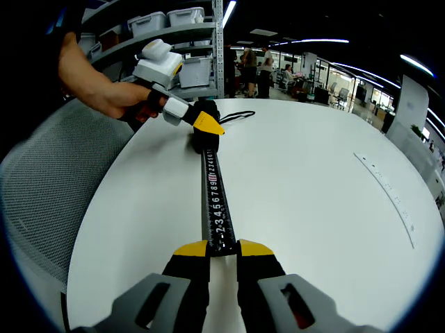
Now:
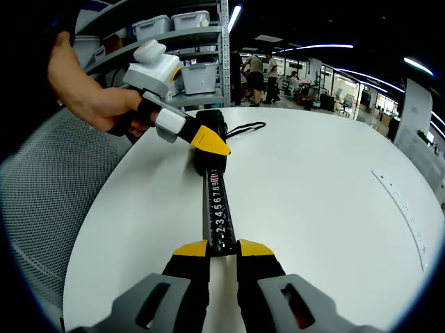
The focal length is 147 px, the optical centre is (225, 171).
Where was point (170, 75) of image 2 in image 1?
[174, 70]
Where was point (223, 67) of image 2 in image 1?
[217, 61]
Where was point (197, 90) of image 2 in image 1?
[192, 83]
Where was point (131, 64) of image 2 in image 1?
[139, 60]
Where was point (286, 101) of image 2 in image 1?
[281, 94]
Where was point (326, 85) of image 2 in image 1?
[321, 79]
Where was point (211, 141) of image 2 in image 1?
[207, 123]
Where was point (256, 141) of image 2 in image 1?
[247, 127]
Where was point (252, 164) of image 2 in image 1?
[242, 145]
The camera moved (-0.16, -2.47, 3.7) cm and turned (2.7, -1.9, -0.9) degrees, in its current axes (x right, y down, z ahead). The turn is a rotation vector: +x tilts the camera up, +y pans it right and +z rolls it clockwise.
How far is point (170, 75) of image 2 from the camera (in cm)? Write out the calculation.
In image 1: (174, 70)
Lens distortion: too large to triangulate
Depth ≈ 17.1 cm
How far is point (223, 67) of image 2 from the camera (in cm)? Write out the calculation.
In image 1: (217, 61)
Lens distortion: too large to triangulate
Depth ≈ 79.1 cm
